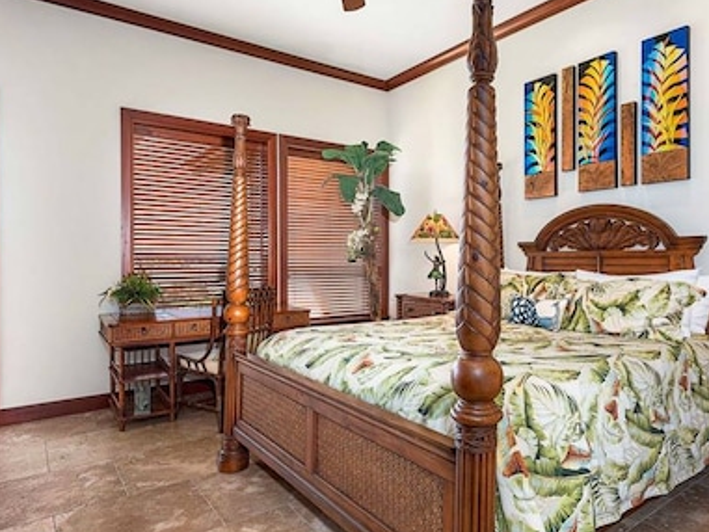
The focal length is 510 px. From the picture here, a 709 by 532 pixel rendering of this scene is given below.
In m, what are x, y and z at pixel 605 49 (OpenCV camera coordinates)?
(1.84, -1.58, 3.51)

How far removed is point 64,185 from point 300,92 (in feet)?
7.40

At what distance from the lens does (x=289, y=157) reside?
17.3 ft

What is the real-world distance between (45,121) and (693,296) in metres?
4.59

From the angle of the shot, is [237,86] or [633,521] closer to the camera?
[633,521]

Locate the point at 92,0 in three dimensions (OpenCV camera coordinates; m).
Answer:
(-1.97, -2.04, 4.30)

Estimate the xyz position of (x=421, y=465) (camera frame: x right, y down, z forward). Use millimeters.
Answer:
(227, 649, 1650)

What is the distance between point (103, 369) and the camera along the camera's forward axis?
4.42 m

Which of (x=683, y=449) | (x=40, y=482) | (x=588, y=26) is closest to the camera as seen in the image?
(x=683, y=449)

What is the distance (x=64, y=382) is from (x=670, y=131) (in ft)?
15.6

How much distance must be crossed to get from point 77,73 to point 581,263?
411 centimetres

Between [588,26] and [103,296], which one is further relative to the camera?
[103,296]

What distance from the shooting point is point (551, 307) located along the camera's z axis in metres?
2.97

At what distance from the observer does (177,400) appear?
14.2 feet

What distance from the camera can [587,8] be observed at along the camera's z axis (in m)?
3.64

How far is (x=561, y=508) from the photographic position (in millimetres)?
1543

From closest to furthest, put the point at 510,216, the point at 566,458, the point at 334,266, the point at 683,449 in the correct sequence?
1. the point at 566,458
2. the point at 683,449
3. the point at 510,216
4. the point at 334,266

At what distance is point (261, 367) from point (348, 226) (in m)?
3.03

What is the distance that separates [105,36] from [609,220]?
164 inches

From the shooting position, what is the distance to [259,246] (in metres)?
5.15

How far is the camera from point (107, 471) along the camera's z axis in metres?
3.15

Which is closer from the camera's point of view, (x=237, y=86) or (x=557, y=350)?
(x=557, y=350)

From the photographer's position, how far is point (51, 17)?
13.9 ft
